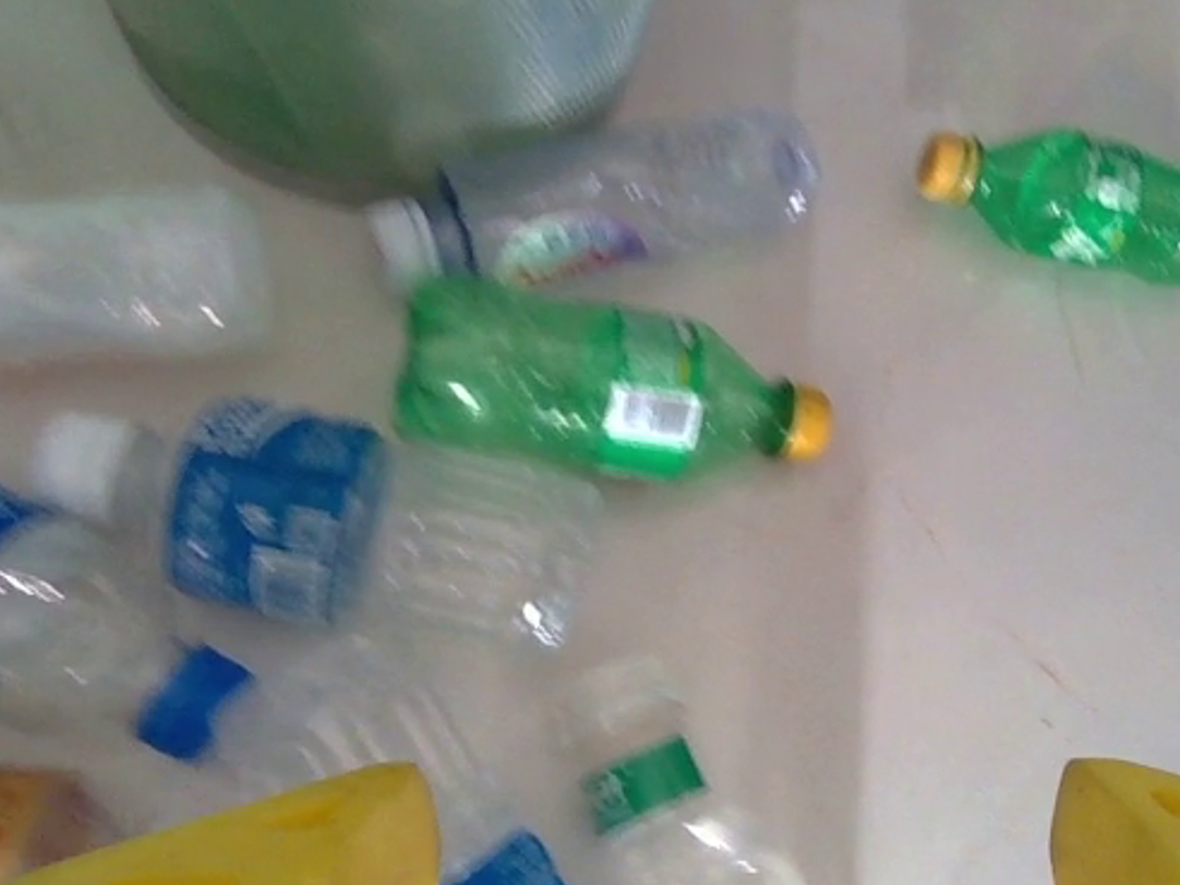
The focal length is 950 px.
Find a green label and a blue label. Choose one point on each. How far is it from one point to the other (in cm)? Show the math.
Green label: at (643, 783), depth ≈ 28.4 cm
Blue label: at (277, 490), depth ≈ 26.4 cm
Offset in the image plane ≈ 13.5 cm
Depth offset = 28.4 - 26.4 = 2.0 cm
Total distance = sqrt(offset in the image plane^2 + depth offset^2) = sqrt(13.5^2 + 2.0^2) = 13.6 cm
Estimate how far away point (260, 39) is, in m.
0.303
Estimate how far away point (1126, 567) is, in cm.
41.6
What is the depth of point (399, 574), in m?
0.282
